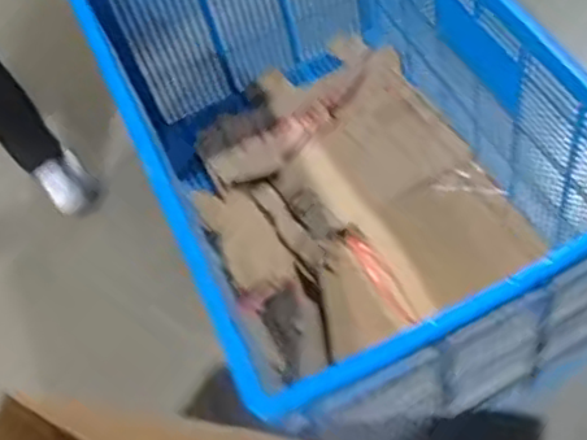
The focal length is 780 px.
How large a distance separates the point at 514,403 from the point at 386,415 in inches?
15.34

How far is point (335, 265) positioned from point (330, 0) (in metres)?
0.652

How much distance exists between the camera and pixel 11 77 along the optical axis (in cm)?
173.2

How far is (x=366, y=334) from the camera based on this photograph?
4.834ft

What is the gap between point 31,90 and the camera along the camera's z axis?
176.3 cm

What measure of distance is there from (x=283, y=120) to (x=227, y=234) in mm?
296

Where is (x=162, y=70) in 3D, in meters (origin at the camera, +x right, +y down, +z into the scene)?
(-0.279, -0.331, 1.723)

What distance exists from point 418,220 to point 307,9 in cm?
54.7

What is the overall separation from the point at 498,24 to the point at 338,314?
0.608 metres

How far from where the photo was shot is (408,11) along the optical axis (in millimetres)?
1671

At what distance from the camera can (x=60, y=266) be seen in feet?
6.174

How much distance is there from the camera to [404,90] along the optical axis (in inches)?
72.32

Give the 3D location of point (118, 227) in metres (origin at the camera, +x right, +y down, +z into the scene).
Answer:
(-0.404, 0.011, 1.909)

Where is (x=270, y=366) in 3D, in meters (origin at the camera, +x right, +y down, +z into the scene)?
(-0.037, 0.276, 1.545)

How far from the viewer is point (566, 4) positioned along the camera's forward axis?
190.4cm

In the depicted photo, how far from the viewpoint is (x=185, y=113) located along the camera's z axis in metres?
1.757

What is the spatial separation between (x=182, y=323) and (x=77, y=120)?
0.565m

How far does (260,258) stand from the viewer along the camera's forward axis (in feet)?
5.407
